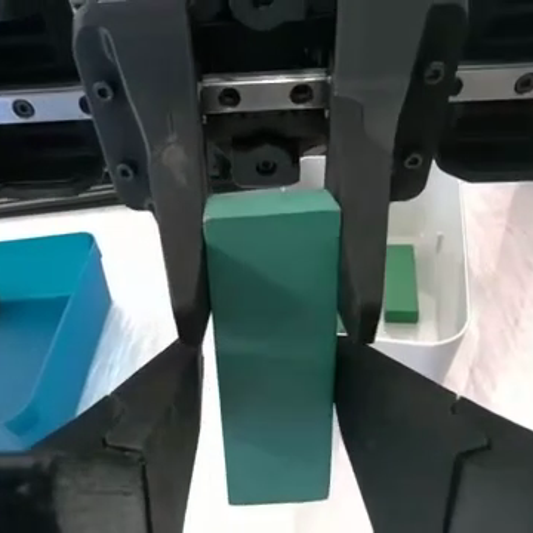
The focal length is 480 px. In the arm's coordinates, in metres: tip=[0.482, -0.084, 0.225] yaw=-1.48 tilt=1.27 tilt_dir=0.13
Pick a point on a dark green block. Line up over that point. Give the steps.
Dark green block: at (274, 341)
Going straight down, the gripper lands at: (269, 354)
Offset right in the picture ≈ 0.001 m
Offset up in the picture ≈ -0.006 m (measured parallel to the ground, though from here the point appears above the landing spot)
Picture right, in the arm's axes = (cos(yaw), sin(yaw)) = (cos(-1.48), sin(-1.48)) = (0.091, -0.996)
Picture up, in the arm's axes = (-sin(yaw), cos(yaw)) = (0.996, 0.091)
Move = offset right × picture right + offset up × picture up = 0.001 × (0.091, -0.996) + (-0.006) × (0.996, 0.091) = (-0.006, -0.002) m
New position = tip + move = (0.482, -0.084) + (-0.006, -0.002) = (0.476, -0.086) m
Distance to move = √((-0.006)² + (-0.002)²) = 0.006 m
Lined up already (within 0.02 m)? 0.006 < 0.02, so yes
